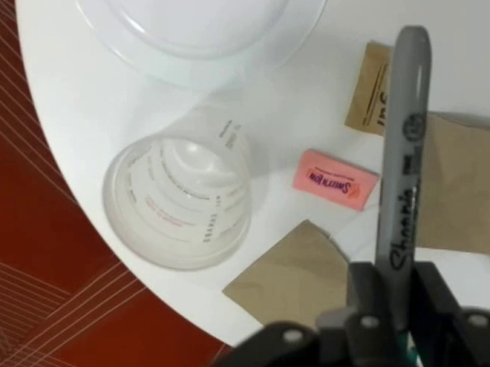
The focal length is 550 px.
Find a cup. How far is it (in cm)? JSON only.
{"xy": [176, 200], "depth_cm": 41.3}
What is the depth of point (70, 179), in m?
0.457
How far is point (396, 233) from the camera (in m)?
0.162
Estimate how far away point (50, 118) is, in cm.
43.2
